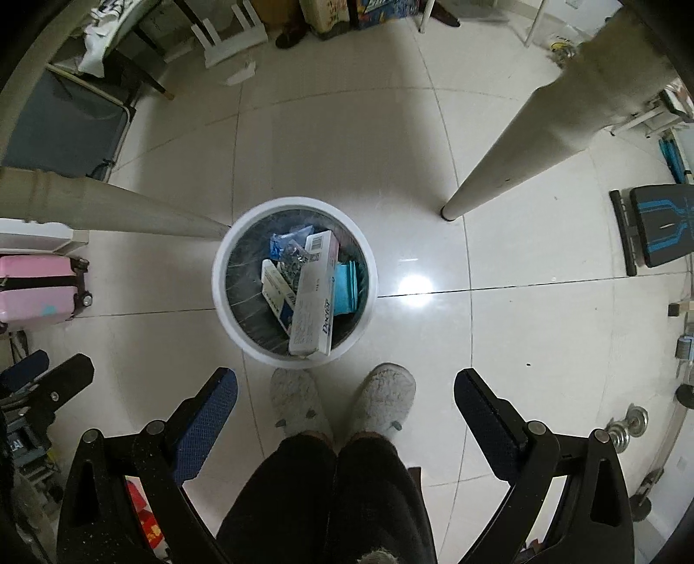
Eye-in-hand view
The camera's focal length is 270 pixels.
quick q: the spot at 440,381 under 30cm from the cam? no
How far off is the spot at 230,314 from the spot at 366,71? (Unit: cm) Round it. ~59cm
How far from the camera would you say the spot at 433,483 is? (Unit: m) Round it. ~0.49m
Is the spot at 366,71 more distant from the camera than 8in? yes
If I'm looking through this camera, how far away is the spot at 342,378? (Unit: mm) ~498mm
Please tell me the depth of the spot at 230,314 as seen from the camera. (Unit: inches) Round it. ~15in
